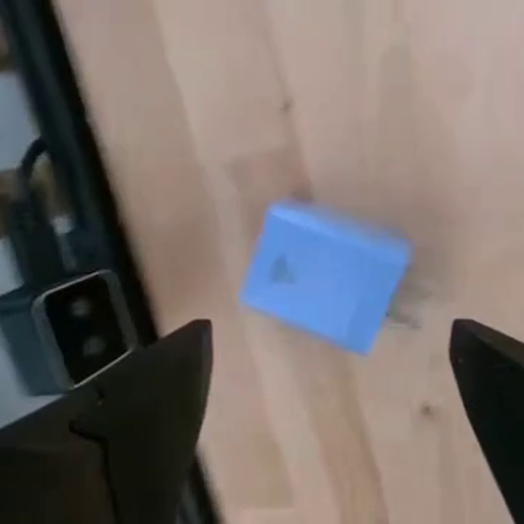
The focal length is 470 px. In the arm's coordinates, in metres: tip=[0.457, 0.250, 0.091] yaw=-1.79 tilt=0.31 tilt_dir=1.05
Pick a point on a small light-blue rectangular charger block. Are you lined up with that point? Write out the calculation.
Small light-blue rectangular charger block: at (329, 262)
Where the gripper would land: (376, 266)
Error right in the image ≈ -0.017 m
Error up in the image ≈ 0.000 m
Image right, in the arm's axes = (cos(yaw), sin(yaw)) = (cos(-1.79), sin(-1.79)) = (-0.217, -0.976)
Image up, in the arm's axes = (-sin(yaw), cos(yaw)) = (0.976, -0.217)
Move = error right × image right + error up × image up = -0.017 × (-0.217, -0.976) + 0.000 × (0.976, -0.217) = (0.004, 0.017) m
Goal = tip + move = (0.457, 0.250) + (0.004, 0.017) = (0.461, 0.267) m
Distance to move = √(0.004² + 0.017²) = 0.017 m
Lined up (within 0.02 m)? 0.017 < 0.02, so yes
